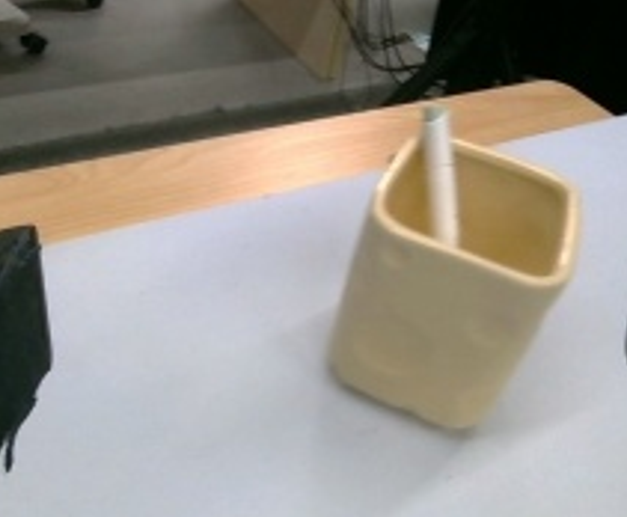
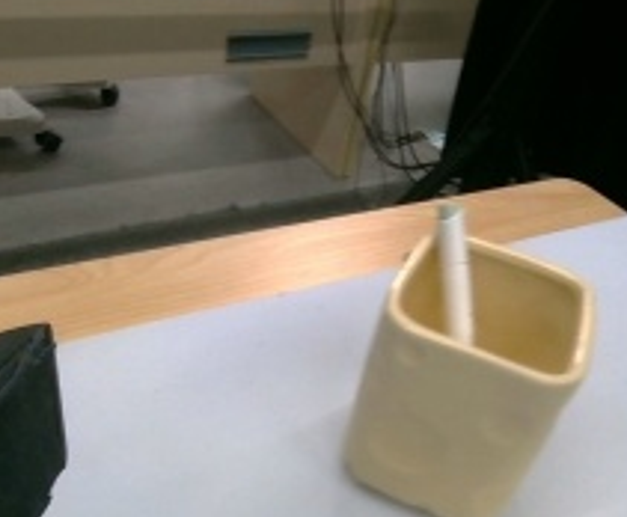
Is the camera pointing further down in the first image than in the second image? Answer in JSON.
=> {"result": "yes"}
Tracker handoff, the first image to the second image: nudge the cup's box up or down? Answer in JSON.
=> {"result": "down"}
